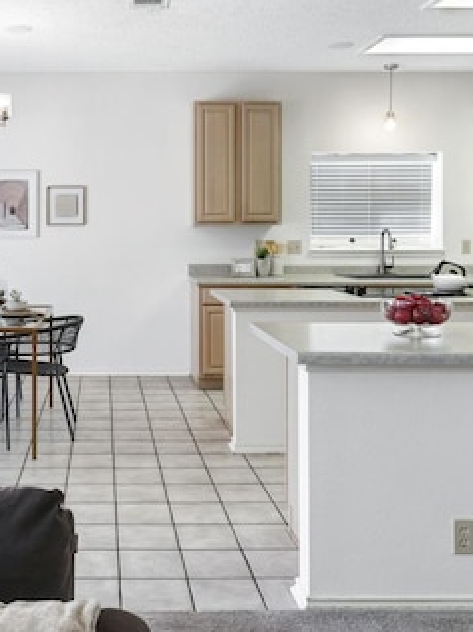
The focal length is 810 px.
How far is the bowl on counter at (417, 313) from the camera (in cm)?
294.7
